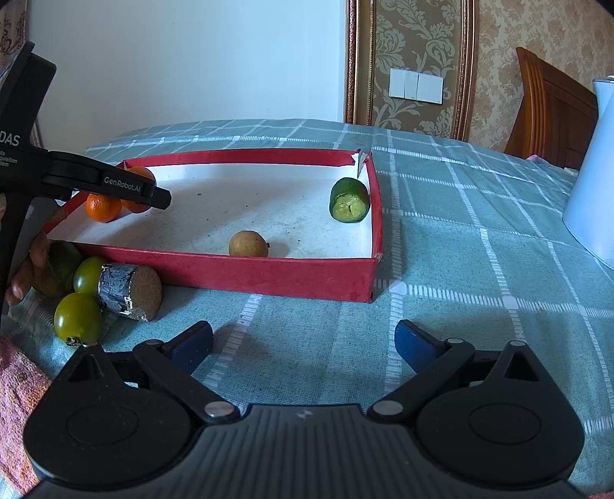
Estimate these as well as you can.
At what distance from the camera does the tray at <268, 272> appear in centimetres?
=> I'd estimate 16 cm.
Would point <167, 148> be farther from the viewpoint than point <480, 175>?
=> yes
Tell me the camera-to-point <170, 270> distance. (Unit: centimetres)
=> 17 cm or so.
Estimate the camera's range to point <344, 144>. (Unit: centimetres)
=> 43 cm from the camera.
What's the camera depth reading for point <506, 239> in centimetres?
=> That's 23 cm.
